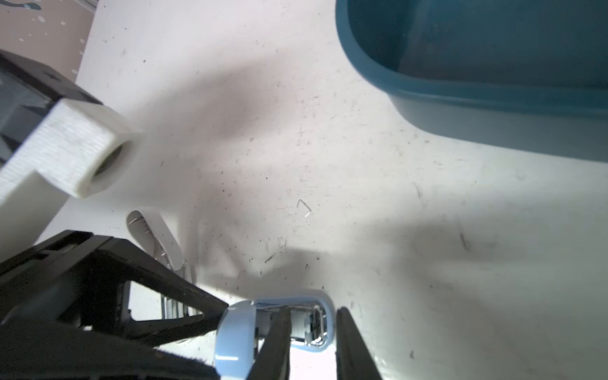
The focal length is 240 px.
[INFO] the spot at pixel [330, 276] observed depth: 14.6 centimeters
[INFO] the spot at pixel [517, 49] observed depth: 11.2 centimeters
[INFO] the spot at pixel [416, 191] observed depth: 12.8 centimeters
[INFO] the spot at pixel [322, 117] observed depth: 16.9 centimeters
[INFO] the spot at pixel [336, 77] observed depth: 16.9 centimeters
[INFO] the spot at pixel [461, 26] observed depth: 12.7 centimeters
